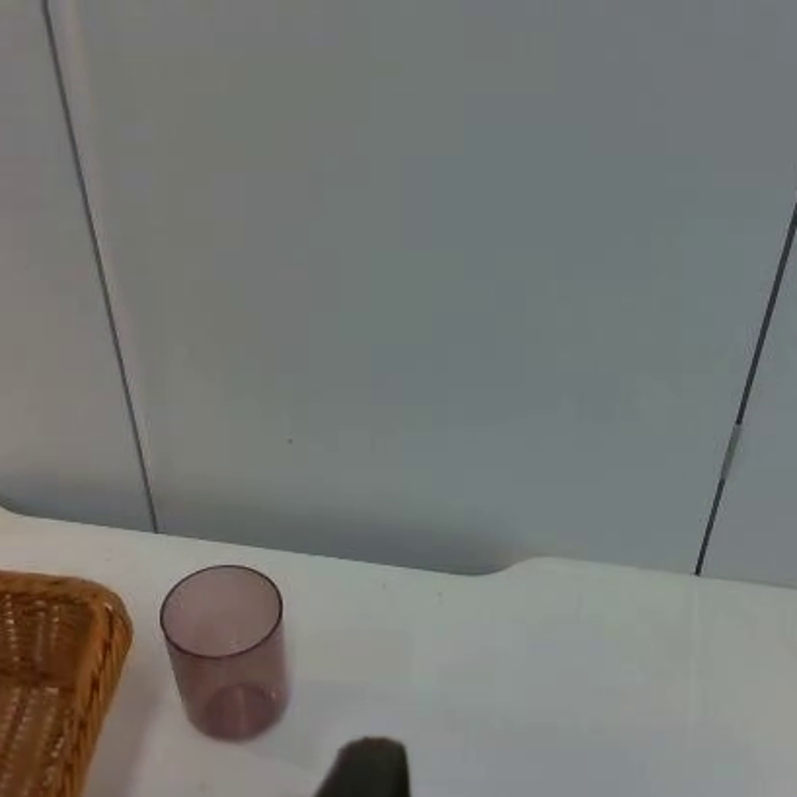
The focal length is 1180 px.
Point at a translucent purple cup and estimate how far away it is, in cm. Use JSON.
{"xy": [223, 612], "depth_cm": 69.9}
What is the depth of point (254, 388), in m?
0.784
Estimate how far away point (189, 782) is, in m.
0.701
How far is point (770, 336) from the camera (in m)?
0.693
